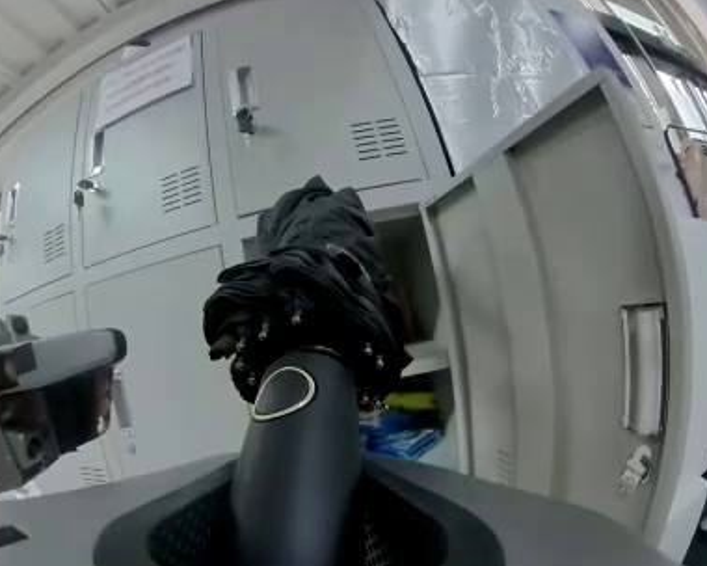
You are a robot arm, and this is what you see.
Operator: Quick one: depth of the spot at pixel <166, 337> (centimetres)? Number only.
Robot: 33.8
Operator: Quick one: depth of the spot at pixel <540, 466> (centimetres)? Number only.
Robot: 22.1
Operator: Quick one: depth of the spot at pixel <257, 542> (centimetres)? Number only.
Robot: 5.5
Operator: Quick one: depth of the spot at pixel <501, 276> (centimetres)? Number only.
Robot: 26.2
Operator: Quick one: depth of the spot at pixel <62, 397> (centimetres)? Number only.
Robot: 13.4
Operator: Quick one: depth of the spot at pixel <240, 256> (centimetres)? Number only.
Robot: 35.5
